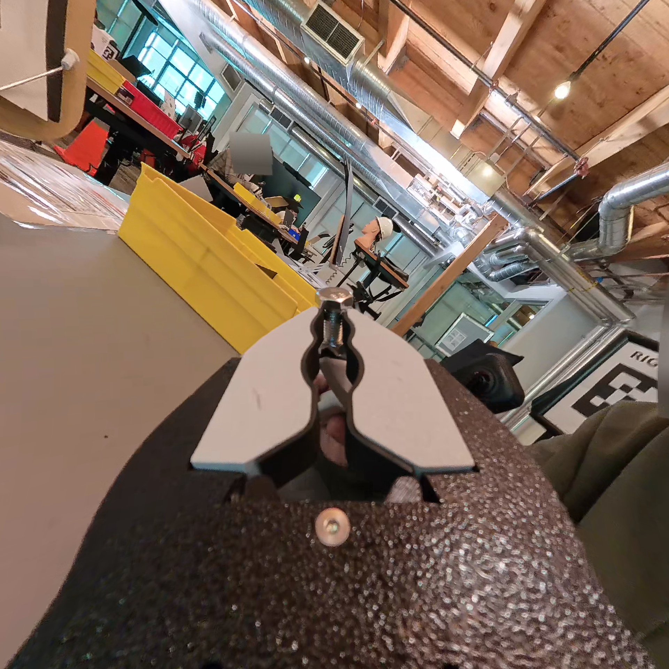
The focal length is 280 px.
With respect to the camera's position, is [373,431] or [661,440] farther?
[661,440]

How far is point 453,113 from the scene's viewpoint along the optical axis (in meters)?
3.624

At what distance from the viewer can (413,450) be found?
0.066m

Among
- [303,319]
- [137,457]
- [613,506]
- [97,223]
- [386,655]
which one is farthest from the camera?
[97,223]

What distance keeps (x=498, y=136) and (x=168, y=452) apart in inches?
187.63

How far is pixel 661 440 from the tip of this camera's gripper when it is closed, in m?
0.357

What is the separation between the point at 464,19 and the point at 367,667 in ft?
14.026

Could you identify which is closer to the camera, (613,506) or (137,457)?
(137,457)

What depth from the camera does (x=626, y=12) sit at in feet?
6.369

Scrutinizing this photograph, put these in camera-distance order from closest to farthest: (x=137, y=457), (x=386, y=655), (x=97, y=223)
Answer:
(x=386, y=655) → (x=137, y=457) → (x=97, y=223)

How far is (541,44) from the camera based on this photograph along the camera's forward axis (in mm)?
2439

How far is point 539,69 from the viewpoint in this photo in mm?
2622

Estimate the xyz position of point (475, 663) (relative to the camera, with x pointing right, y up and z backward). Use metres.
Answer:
(0.018, -0.042, -0.036)

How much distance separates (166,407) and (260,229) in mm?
4212

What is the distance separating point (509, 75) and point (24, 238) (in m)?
4.184

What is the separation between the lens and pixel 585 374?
711mm

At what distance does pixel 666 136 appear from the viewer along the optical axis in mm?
2406

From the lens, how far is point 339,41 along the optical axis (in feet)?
10.126

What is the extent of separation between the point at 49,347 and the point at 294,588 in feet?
0.783

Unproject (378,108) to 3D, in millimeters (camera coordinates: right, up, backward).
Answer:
(538, 2754, -3426)

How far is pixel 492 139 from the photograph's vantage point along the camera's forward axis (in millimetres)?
3572

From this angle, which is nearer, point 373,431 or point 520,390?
point 373,431

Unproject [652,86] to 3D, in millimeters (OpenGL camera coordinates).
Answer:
(2469, 1925, -2182)

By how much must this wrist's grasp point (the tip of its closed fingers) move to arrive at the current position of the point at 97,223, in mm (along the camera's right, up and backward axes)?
(-318, 138, -233)

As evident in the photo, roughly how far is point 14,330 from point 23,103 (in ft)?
0.537

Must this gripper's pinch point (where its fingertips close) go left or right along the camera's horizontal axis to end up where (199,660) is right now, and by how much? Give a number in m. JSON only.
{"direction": "left", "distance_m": 0.017}

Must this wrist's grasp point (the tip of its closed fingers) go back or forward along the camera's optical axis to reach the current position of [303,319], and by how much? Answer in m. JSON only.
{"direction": "back", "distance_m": 0.028}
